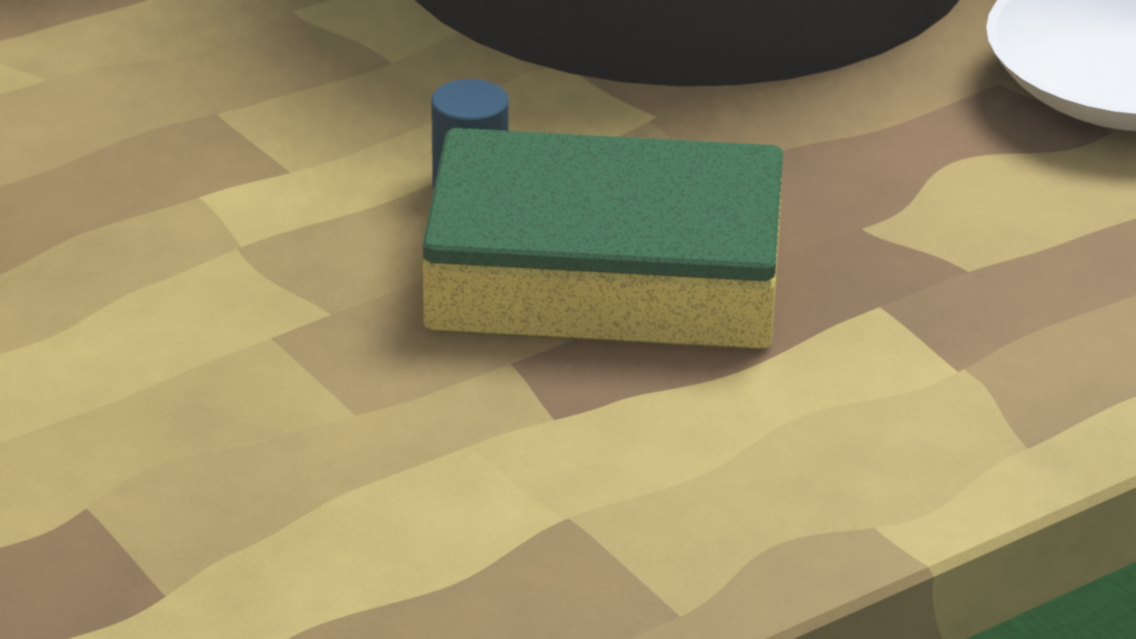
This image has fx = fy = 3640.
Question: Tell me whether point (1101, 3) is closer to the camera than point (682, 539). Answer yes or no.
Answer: No.

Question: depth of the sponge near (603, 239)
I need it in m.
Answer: Around 0.983 metres.

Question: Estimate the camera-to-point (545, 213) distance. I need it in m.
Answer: Around 0.993 metres.

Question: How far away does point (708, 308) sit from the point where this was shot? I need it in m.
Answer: Around 0.983 metres.

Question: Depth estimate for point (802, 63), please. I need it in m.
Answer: Around 1.108 metres.

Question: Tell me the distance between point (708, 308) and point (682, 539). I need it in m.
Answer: Around 0.085 metres.

